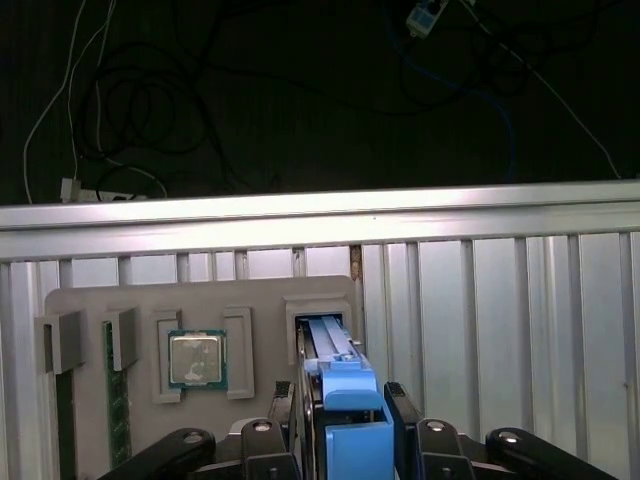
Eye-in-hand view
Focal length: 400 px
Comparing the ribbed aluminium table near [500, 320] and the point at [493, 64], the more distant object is the point at [493, 64].
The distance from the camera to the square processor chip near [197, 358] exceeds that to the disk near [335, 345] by 81 millimeters.
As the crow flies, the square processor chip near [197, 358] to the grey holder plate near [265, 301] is 56 millimeters.
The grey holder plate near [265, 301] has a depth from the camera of 266 millimeters.
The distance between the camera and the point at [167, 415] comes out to 261 millimeters.
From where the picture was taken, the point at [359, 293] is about 279 millimeters away.
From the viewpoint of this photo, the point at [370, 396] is 128 millimeters away.
